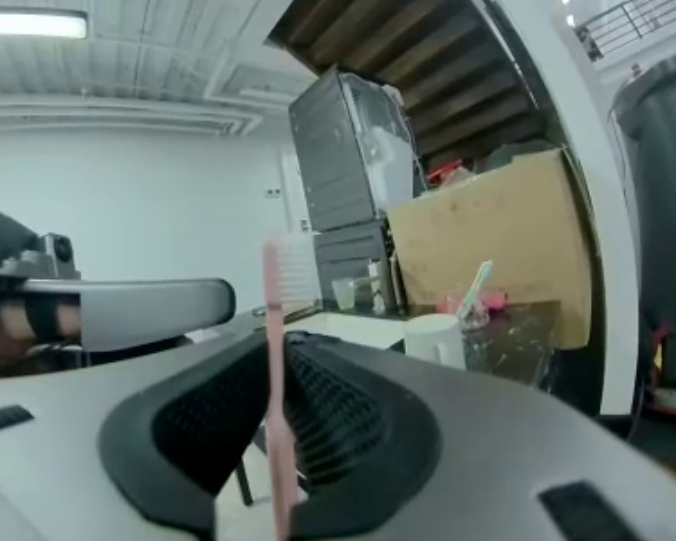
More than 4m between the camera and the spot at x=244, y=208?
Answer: no
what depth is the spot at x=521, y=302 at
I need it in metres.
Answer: 0.68
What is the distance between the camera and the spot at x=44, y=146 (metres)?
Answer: 1.39
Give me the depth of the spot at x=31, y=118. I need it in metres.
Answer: 1.21
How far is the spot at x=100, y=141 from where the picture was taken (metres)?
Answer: 1.73
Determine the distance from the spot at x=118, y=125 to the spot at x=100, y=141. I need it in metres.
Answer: 0.25
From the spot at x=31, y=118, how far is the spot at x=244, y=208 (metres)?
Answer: 2.37
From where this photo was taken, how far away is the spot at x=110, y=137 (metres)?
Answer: 1.80
